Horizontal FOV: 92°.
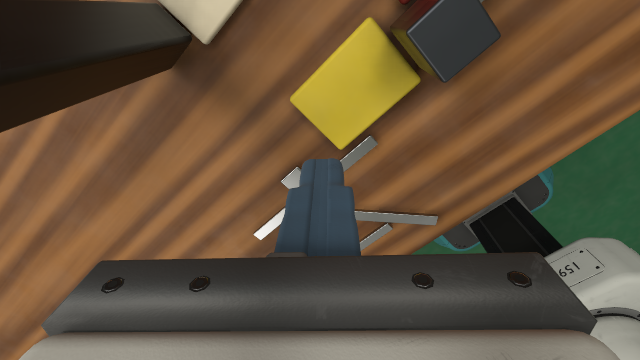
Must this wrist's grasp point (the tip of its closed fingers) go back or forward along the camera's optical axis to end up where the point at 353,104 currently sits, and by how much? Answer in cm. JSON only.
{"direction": "forward", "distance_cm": 15.4}

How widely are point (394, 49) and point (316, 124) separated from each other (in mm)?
104

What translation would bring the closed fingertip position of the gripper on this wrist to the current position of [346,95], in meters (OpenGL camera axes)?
(0.025, 0.083, -0.149)

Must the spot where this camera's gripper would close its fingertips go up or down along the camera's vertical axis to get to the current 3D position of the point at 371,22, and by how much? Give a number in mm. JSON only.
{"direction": "up", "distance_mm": 140}

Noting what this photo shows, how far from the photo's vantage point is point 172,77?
0.319 m

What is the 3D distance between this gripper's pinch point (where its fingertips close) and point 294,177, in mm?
204

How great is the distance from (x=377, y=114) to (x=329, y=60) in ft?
0.239

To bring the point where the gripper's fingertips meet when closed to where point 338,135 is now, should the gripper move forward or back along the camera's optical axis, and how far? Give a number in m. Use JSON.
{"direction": "forward", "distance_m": 0.170}

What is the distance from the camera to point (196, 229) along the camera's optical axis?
41.4 cm

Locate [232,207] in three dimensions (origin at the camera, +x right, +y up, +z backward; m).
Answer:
(-0.112, -0.035, -0.395)

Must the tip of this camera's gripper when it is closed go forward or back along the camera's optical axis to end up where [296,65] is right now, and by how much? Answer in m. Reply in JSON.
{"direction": "forward", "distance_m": 0.146}

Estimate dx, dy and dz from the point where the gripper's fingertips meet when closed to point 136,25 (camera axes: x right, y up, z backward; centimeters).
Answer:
(-13.7, 11.2, -6.5)

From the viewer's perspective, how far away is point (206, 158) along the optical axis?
0.363 meters

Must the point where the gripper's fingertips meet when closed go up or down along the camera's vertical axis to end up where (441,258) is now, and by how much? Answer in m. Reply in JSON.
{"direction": "down", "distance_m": 0.021}

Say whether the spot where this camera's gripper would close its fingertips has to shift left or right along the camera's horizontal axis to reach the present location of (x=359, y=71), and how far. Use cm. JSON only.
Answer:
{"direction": "right", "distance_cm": 3.7}

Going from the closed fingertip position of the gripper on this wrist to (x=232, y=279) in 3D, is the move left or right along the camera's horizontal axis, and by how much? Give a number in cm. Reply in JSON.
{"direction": "left", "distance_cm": 2.2}

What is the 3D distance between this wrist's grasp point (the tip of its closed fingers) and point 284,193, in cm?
22.5

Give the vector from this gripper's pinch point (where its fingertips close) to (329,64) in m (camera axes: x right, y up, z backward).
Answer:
(0.008, 0.109, -0.136)

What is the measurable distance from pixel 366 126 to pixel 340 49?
0.081m

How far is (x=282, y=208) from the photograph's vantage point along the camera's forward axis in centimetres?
39.1
